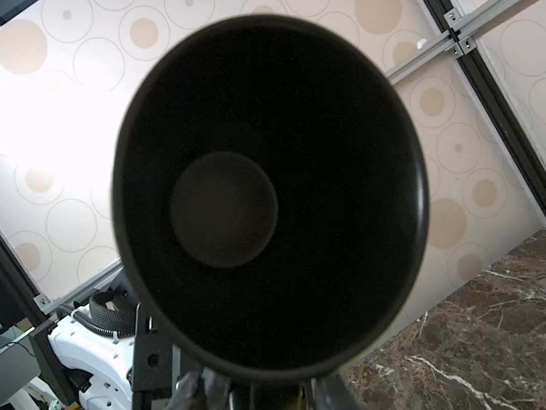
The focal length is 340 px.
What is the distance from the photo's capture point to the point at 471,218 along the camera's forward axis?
774 mm

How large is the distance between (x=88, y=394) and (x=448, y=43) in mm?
861

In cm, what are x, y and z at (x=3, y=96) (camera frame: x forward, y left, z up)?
(66.4, 54.9, 20.7)

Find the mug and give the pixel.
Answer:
(271, 196)

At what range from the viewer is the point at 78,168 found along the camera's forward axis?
0.689 metres

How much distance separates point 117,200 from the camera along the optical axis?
8.0 cm

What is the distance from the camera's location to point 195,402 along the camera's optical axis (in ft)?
0.259

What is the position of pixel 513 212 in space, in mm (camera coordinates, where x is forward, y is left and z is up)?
(781, -538, -14)

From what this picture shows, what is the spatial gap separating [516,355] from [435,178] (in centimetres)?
36.0

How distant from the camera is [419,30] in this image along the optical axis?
740mm

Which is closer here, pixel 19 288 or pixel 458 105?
pixel 19 288

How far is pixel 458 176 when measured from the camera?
765 mm

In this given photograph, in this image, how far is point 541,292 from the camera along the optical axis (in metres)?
0.582

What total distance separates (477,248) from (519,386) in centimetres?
36.0

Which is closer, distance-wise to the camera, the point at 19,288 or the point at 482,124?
the point at 19,288

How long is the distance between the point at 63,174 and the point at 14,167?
9.8 cm

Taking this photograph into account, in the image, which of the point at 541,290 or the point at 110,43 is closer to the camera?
the point at 541,290

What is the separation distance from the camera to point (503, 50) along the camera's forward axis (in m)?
0.674
